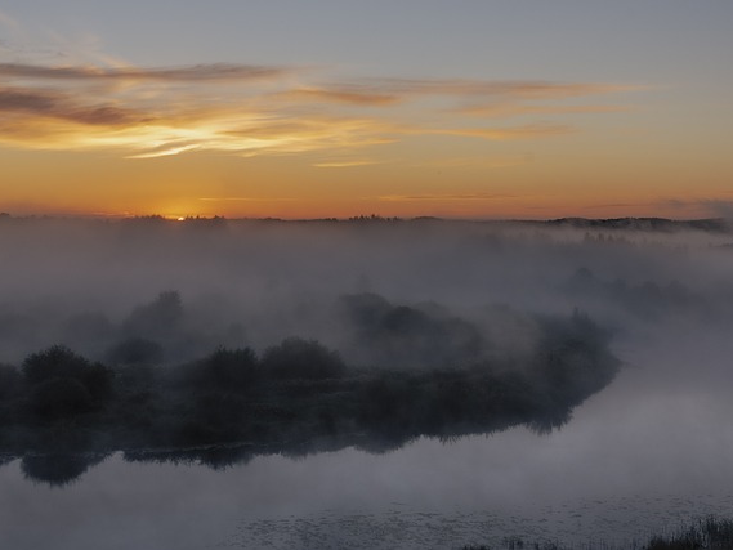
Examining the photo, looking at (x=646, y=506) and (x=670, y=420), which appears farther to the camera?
(x=670, y=420)

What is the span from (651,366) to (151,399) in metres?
41.3

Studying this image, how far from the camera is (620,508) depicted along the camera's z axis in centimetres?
3244

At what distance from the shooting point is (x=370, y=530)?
98.9 feet

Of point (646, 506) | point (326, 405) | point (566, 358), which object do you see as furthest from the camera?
point (566, 358)

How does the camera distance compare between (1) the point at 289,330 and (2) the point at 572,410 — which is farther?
(1) the point at 289,330

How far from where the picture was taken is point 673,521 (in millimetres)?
30779

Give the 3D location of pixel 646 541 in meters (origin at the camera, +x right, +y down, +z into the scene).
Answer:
(8.42, 8.03, 28.35)

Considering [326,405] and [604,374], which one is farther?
[604,374]

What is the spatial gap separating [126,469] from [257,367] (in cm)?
1358

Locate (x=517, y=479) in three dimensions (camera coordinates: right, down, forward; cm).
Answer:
(591, 804, 3689)

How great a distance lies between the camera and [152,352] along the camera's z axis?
58619 mm

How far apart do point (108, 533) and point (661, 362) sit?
178 ft

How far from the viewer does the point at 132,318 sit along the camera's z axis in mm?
72552

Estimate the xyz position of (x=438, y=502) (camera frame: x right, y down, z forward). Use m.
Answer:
(2.57, 8.14, 33.55)

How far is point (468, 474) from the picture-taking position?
3747cm

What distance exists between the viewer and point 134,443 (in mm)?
41236

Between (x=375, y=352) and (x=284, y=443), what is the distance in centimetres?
2017

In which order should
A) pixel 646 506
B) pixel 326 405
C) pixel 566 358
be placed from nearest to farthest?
pixel 646 506 → pixel 326 405 → pixel 566 358

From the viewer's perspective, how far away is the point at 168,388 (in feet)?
158

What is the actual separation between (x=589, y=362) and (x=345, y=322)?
1863 centimetres

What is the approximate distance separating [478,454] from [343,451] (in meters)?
5.97

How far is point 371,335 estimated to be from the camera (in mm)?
66504
